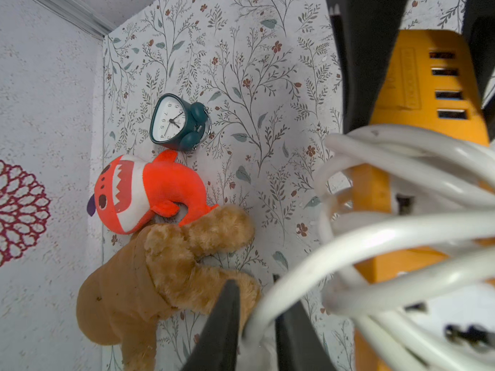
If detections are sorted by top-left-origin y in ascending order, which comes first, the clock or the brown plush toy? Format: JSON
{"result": "the clock"}
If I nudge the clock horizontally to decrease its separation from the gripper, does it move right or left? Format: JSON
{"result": "right"}
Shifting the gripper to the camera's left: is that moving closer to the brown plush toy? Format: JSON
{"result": "yes"}
